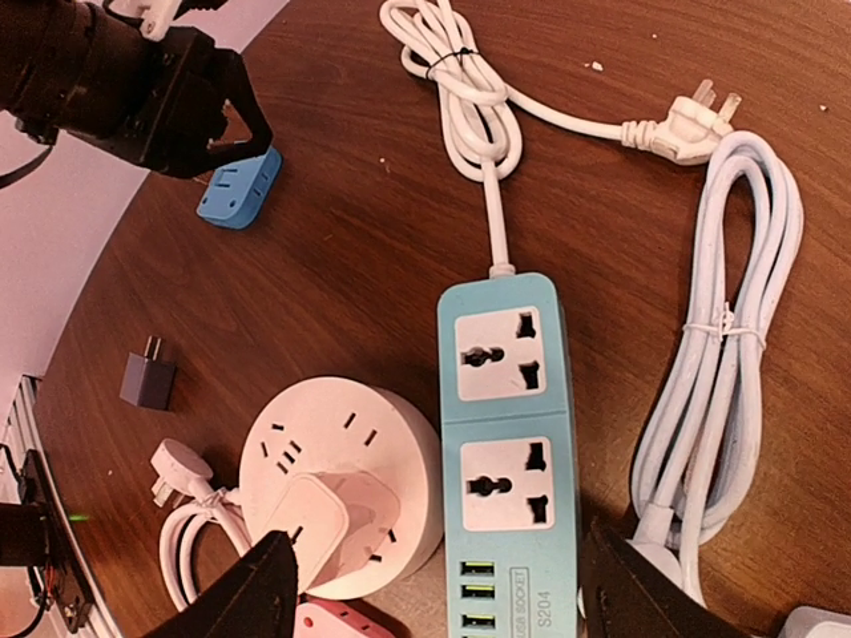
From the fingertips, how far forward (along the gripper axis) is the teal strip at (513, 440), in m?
Close to 0.064m.

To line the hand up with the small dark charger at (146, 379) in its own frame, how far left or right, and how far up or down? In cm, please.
It's 19.2cm left and 5.5cm down.

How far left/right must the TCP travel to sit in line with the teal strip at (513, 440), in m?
It's 0.028m right.

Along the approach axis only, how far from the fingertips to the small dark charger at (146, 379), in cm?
Around 15.6cm forward.

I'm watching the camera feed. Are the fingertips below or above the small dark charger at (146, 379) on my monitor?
In the image, the fingertips are below the small dark charger at (146, 379).

